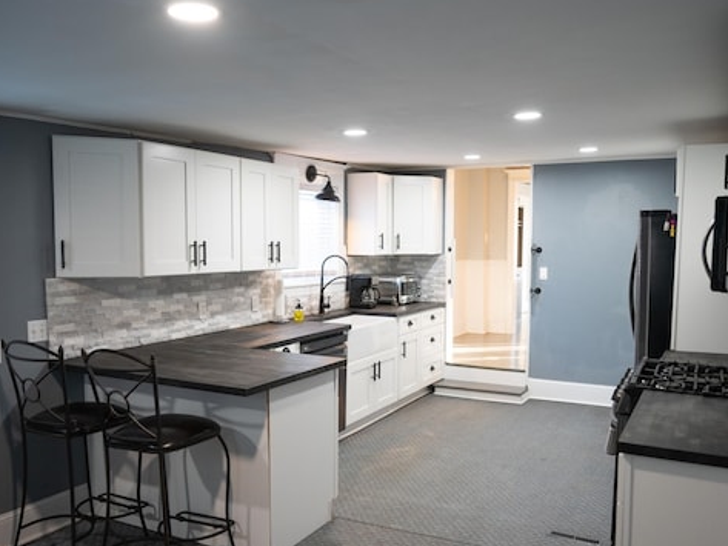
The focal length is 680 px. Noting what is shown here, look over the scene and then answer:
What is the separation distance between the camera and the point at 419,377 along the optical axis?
6.21m

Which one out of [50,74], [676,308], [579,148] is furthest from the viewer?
[579,148]

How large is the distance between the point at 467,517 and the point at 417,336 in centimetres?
257

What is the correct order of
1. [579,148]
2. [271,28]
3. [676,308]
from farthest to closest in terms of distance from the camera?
[579,148], [676,308], [271,28]

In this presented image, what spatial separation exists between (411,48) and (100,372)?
226 centimetres

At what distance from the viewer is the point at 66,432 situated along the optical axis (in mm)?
3033

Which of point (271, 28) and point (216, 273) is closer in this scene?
point (271, 28)

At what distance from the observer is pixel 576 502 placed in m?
3.89

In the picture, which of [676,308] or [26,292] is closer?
[26,292]

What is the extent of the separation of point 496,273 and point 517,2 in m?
7.56

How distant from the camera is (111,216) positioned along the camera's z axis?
3765mm

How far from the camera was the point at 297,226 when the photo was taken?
16.6ft

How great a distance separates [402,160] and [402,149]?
2.51ft

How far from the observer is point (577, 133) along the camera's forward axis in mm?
4310

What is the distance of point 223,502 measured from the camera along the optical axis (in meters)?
3.33

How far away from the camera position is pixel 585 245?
240 inches

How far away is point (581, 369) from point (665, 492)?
167 inches

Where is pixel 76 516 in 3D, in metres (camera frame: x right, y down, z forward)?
(-1.33, 1.13, 3.16)

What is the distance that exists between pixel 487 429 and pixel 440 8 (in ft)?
13.4

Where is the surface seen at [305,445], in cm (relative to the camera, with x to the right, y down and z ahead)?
(-30, 87, 342)

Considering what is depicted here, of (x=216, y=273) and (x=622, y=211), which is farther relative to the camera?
(x=622, y=211)

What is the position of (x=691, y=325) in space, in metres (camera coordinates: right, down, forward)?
(2.09, 0.33, 4.25)

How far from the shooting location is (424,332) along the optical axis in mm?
6261
